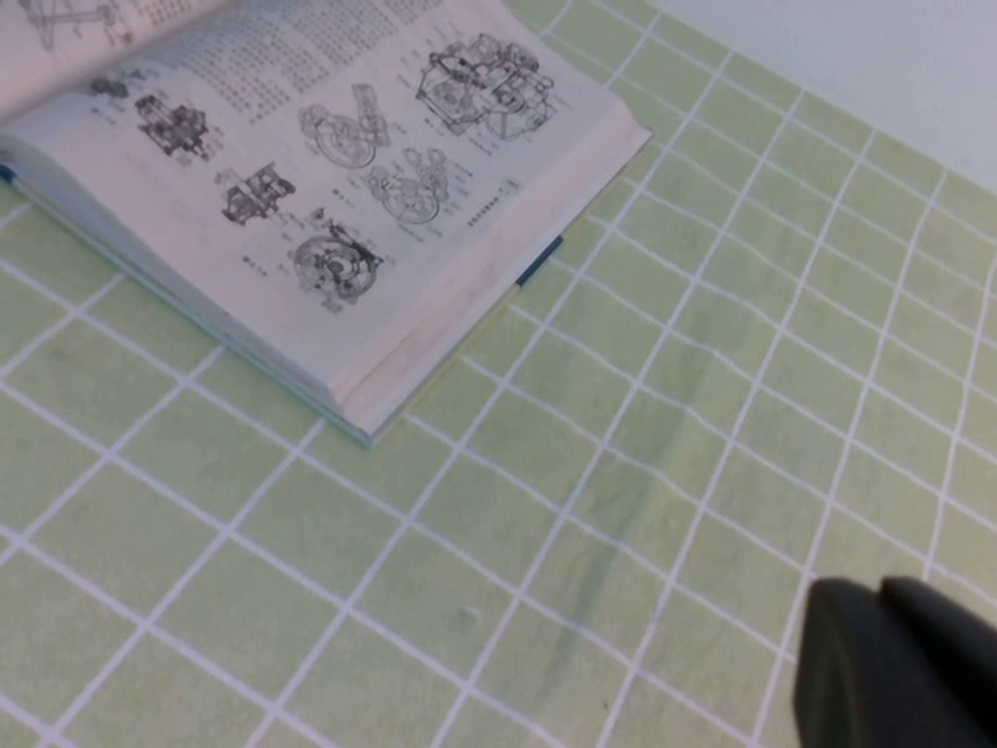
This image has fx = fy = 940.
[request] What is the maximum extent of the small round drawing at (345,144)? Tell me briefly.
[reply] Probably 3.5 centimeters.
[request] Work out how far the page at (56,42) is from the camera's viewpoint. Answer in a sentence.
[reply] It's 38.8 centimeters away.
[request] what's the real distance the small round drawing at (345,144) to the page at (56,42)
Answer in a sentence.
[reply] I get 12.1 centimeters.
